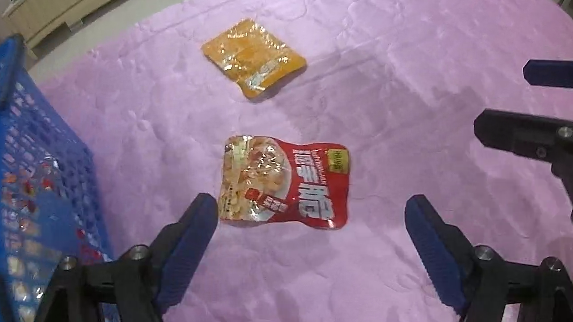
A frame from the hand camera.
From the camera's viewpoint, the farther of the orange snack packet @ (254, 59) and the red snack packet @ (286, 182) is the orange snack packet.
Taking its longest dimension, the red snack packet @ (286, 182) measures about 8.5 cm.
The pink quilted cover @ (395, 36) sits 24.8 cm from the camera.
